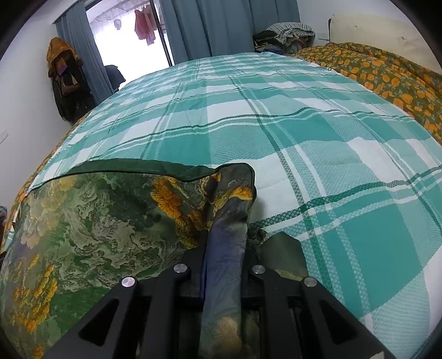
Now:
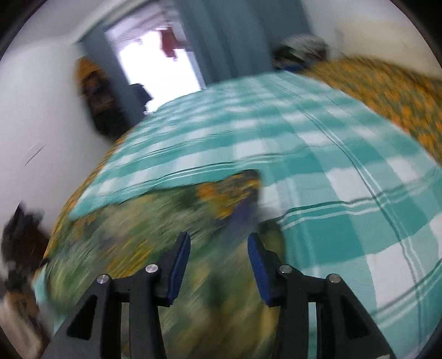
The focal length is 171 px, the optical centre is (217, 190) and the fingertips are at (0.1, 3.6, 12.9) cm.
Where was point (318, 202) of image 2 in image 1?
[352, 187]
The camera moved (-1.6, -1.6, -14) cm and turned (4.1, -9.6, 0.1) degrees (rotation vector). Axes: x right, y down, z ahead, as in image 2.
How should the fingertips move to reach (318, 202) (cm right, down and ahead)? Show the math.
Same point in image 1: (352, 187)
Lens distortion: too large to triangulate
Estimated depth ≈ 24.1 cm
Right of the camera ≈ 16.5 cm
Down from the camera ≈ 1.9 cm
Offset = (right, down, depth) - fingertips = (16.5, 1.9, 24.1) - (0.1, 3.6, 12.9) = (16.4, -1.7, 11.2) cm
Would the fingertips close on that exact spot? no
